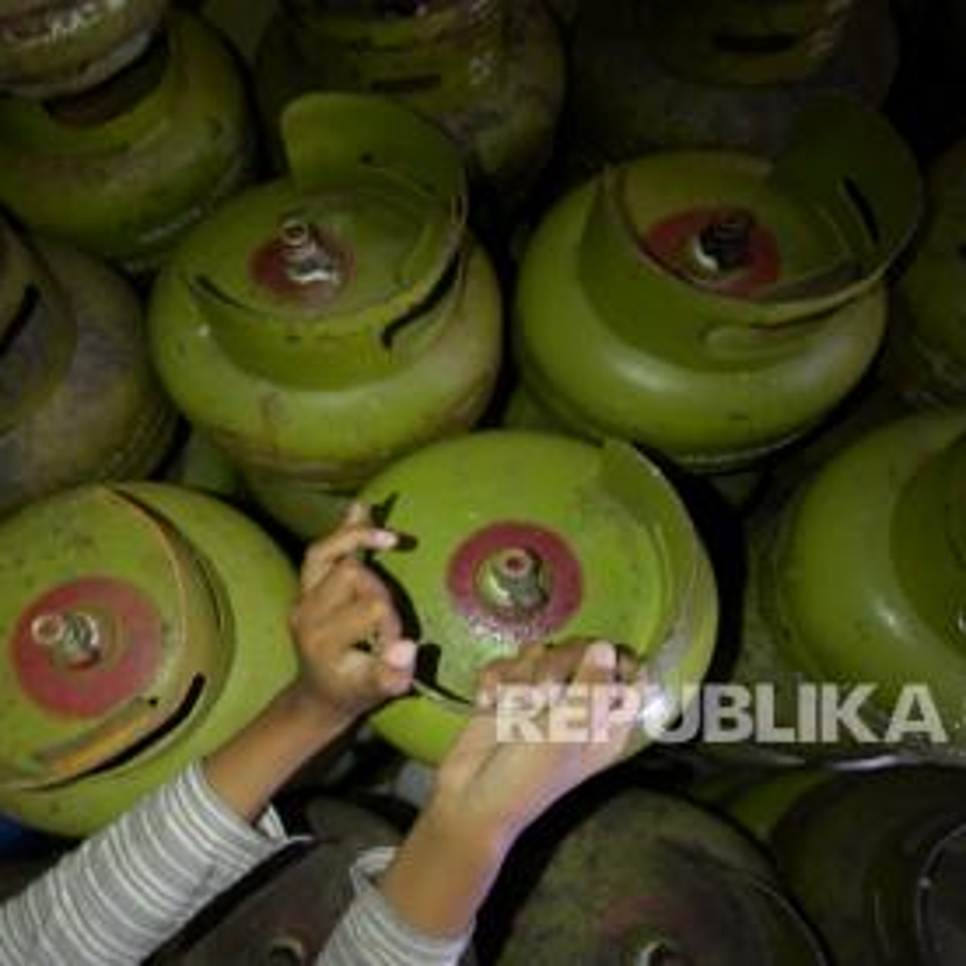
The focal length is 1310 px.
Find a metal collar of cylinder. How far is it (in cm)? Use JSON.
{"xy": [64, 617], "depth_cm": 77.3}
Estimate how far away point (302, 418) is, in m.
0.864
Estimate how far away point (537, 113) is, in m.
1.037
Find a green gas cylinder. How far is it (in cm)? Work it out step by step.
Pixel: (334, 309)
Edge pixels: (267, 509), (400, 110)
Apparent size = sqrt((400 - 267)^2 + (509 - 110)^2) = 421 px
True size: about 28.0 cm
Distance from the camera = focal length * true size / apparent size = 1310 * 28.0 / 421 = 87.1 cm
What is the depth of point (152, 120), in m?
1.009
